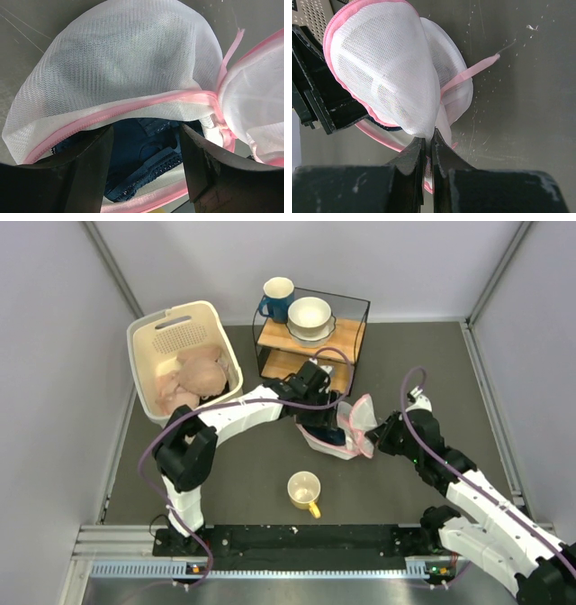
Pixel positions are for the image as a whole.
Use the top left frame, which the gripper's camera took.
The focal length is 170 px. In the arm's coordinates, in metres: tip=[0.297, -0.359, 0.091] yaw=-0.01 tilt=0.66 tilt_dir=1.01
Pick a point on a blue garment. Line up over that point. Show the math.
Blue garment: pixel (147, 148)
Going straight down, the gripper lands at: (145, 129)
Offset right in the image ≈ 0.000 m
Offset up in the image ≈ -0.016 m
Image right, in the arm's axes = (cos(yaw), sin(yaw)) = (cos(-0.01), sin(-0.01)) = (1.000, -0.010)
Image up, in the arm's axes = (-sin(yaw), cos(yaw)) = (0.010, 1.000)
Move = offset right · image right + offset up · image up = 0.000 · (1.000, -0.010) + (-0.016) · (0.010, 1.000) = (0.000, -0.016) m
New position = tip + move = (0.297, -0.359) + (0.000, -0.016) = (0.297, -0.375) m
Distance to move = √(0.000² + (-0.016)²) = 0.016 m
Lined up before moving (within 0.02 m)? 0.016 < 0.02, so yes
